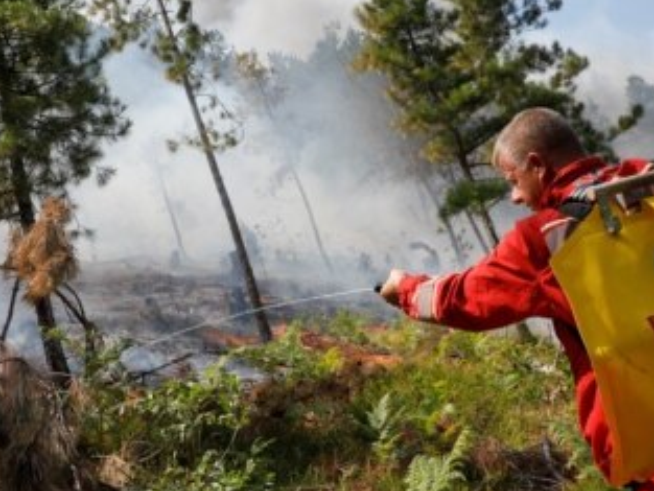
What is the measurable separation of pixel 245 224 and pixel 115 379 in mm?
68731

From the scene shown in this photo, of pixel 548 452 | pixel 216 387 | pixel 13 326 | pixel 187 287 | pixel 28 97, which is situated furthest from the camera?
pixel 187 287

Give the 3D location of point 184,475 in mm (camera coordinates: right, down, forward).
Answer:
(-915, 1477, 4491)

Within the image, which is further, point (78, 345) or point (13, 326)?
point (13, 326)

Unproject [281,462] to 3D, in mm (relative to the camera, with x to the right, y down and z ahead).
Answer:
(-357, 1669, 5403)

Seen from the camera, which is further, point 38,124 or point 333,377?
point 38,124

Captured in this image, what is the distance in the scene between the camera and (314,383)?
6900mm

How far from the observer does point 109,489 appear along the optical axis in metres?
3.89

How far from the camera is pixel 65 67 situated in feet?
46.6

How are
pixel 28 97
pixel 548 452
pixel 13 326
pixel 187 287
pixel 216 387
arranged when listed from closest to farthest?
1. pixel 548 452
2. pixel 216 387
3. pixel 28 97
4. pixel 13 326
5. pixel 187 287

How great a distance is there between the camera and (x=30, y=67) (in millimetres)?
13942

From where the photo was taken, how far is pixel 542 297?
7.74 ft

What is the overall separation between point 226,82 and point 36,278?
53127 millimetres

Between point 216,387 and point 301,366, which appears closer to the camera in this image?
point 216,387

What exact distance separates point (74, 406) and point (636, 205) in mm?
3451

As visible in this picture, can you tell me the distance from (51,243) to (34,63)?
32.2 feet

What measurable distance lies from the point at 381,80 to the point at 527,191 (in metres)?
61.8

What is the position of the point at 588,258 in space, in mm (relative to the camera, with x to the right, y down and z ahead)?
(749, 38, 2094)

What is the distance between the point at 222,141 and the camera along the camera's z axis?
806 inches

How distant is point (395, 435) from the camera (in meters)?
5.06

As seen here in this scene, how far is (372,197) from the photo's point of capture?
70.1m

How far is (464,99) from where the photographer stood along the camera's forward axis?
19.6 meters

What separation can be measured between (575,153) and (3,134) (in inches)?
503
